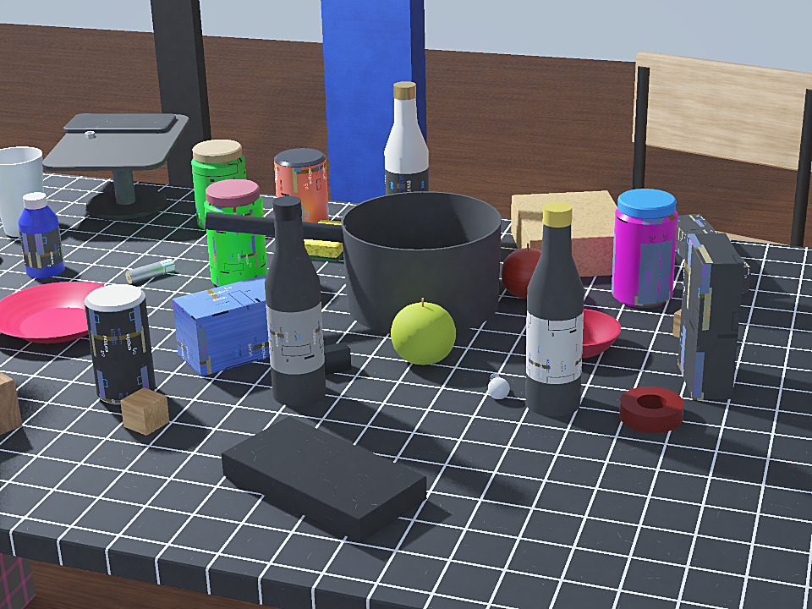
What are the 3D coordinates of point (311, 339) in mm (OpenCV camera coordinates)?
(-103, 38, 1484)

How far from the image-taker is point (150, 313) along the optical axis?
1740mm

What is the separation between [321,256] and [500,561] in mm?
734

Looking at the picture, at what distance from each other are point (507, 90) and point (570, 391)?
14.615 feet

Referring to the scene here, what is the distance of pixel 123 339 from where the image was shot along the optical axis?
4.875ft

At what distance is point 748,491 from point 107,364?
69.2 cm

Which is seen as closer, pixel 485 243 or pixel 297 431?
pixel 297 431

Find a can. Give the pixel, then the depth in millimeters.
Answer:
(119, 342), 1486 millimeters

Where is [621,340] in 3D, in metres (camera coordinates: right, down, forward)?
(0.258, 0.043, 1.639)

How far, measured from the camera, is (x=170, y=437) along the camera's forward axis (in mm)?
1456

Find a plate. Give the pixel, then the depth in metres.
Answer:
(47, 312), 1.741 metres

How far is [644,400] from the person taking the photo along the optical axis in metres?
1.480

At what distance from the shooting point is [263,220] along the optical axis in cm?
166.5

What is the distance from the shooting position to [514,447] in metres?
1.420

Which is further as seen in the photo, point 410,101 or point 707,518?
point 410,101

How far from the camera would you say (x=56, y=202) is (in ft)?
6.942

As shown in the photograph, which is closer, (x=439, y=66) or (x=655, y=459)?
(x=655, y=459)

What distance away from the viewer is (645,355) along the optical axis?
160.1 centimetres

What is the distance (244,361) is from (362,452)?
289mm
